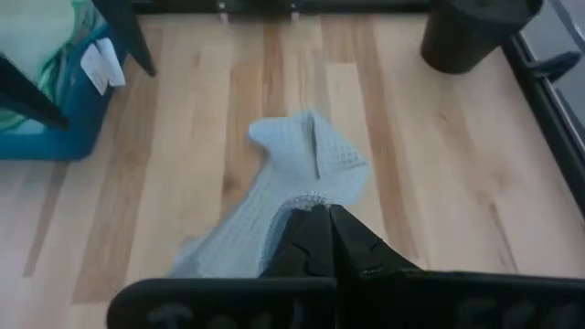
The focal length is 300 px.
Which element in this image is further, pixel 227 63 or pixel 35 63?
pixel 227 63

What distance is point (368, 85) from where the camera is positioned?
40.3cm

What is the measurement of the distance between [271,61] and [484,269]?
1.174 feet

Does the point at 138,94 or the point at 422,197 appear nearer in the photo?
the point at 422,197

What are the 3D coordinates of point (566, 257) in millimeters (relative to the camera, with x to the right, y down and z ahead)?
(285, 95, 307)

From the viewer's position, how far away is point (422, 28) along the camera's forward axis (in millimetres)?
458

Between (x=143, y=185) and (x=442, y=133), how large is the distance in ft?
1.19

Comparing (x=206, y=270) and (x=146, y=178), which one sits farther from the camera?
(x=146, y=178)

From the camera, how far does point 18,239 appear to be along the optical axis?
29.8cm

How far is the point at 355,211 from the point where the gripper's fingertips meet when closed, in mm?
223

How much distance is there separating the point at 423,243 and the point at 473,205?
78 mm

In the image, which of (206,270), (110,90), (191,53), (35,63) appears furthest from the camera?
(191,53)

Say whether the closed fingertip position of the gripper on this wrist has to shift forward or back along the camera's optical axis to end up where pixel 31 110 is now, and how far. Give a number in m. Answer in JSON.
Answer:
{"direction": "forward", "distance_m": 0.068}

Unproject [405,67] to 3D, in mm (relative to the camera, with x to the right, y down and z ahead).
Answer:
(160, -141, 420)

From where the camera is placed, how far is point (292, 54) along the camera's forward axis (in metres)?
0.42

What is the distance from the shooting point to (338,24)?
0.46m

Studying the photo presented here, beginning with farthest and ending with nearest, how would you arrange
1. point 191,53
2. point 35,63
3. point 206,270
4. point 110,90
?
1. point 191,53
2. point 110,90
3. point 35,63
4. point 206,270

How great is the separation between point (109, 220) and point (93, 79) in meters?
0.16

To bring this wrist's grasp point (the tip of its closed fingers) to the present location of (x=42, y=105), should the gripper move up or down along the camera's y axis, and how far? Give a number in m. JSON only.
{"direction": "up", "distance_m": 0.057}

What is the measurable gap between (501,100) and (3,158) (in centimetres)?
61.7

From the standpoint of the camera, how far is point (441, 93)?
0.40m

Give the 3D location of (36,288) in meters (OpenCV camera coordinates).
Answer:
(-0.244, 0.116, 0.279)

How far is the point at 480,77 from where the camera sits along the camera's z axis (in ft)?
1.37

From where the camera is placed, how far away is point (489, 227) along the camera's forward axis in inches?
12.56

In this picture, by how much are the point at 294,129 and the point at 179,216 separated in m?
0.16

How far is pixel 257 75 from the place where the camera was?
40.5 cm

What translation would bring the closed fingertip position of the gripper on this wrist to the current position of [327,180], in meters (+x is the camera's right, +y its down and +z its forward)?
(0.024, -0.004, 0.190)
